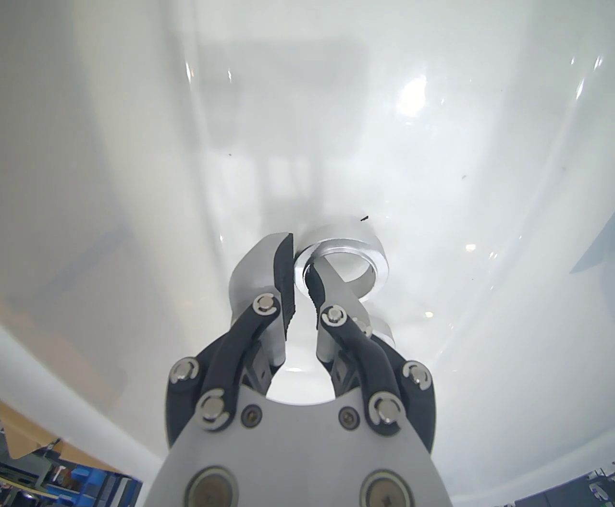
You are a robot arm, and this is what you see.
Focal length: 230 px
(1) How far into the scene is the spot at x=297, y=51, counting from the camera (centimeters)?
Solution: 8.5 centimeters
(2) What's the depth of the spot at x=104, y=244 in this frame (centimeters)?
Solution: 11.4 centimeters
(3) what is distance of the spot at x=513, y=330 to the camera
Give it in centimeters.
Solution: 17.6 centimeters
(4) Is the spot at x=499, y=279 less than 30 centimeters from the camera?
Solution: yes
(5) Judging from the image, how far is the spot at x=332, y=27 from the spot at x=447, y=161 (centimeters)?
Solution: 7.4 centimeters
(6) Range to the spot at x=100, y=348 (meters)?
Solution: 0.110 meters
